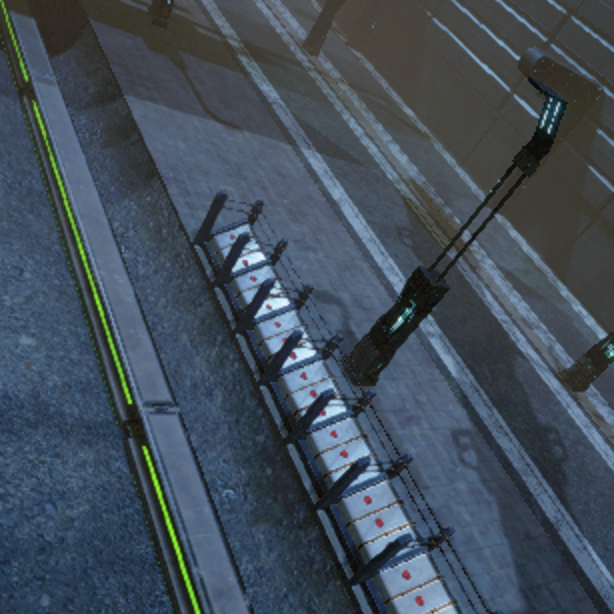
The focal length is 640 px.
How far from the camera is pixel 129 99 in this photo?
53.1ft

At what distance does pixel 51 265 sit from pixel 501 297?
489 inches

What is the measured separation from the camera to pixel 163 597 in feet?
26.5

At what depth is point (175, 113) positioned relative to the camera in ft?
55.5

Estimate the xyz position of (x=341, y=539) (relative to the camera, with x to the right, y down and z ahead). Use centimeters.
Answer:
(49, 336, 884)

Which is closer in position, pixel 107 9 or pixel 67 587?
pixel 67 587

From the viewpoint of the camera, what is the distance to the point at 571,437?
48.7 feet

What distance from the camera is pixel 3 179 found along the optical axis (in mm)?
13179

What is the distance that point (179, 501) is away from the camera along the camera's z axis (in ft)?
27.9

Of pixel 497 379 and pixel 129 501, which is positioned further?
pixel 497 379

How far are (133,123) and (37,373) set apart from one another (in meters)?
7.77

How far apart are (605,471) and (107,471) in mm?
11173

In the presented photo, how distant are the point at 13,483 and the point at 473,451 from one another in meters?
8.34

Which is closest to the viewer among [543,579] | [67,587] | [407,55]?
[67,587]

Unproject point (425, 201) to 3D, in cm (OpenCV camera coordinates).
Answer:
(376, -324, 2159)

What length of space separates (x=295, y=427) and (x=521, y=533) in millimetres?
4845

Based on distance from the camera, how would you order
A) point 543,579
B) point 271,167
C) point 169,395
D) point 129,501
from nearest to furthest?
point 129,501 < point 169,395 < point 543,579 < point 271,167

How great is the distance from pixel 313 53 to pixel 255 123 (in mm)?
9544

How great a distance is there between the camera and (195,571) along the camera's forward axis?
307 inches

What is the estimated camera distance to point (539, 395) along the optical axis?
15588 millimetres

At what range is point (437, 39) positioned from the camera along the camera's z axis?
28471mm

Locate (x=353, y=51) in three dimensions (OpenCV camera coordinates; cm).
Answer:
(203, -1147, 3174)

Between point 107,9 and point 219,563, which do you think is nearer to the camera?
point 219,563
